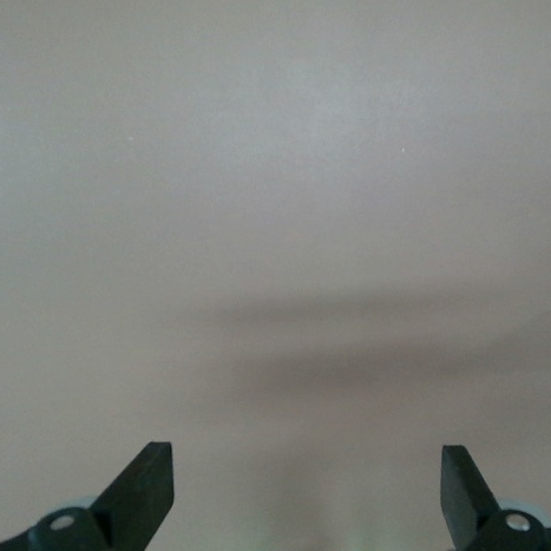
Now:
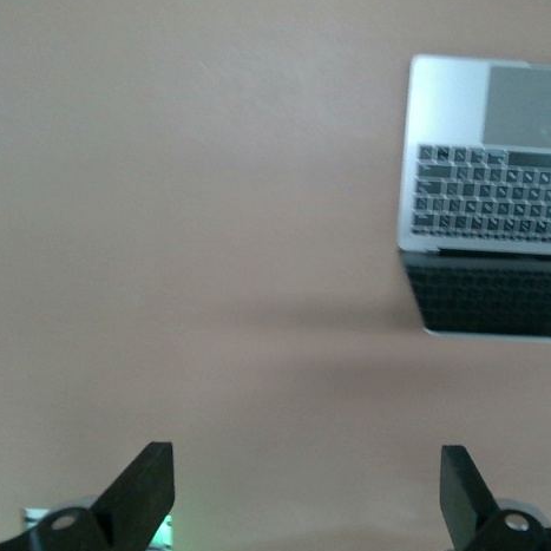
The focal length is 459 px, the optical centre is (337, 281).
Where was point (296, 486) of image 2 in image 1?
hidden
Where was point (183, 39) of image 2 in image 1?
[386, 129]
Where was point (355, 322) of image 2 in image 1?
[543, 363]
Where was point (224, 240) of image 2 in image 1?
[425, 301]
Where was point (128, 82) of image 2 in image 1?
[337, 170]
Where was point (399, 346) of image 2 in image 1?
out of view
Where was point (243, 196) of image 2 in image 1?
[441, 261]
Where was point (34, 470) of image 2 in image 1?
[250, 523]
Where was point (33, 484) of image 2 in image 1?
[249, 536]
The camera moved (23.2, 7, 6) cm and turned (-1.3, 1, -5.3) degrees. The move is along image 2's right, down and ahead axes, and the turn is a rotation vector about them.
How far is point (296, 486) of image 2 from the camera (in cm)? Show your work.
Same point in image 1: hidden, so can't triangulate
Estimated depth ≈ 60.6 cm
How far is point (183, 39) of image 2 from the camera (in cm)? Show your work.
Same point in image 1: (386, 129)
Lens distortion: small
With the camera's turn undone = (386, 129) rotated by (1.3, -1, 5.3) degrees = (393, 123)
Shift in x = 393 - 183 = 210 px
Pixels from centre = 393 - 337 = 56 px
Depth = (focal length · move right - pixels from centre · move ahead) / shift = (459 · 23.2 - 56 · 6) / 210 = (10648.8 - 336) / 210 = 10312.8 / 210 = 49.1 cm
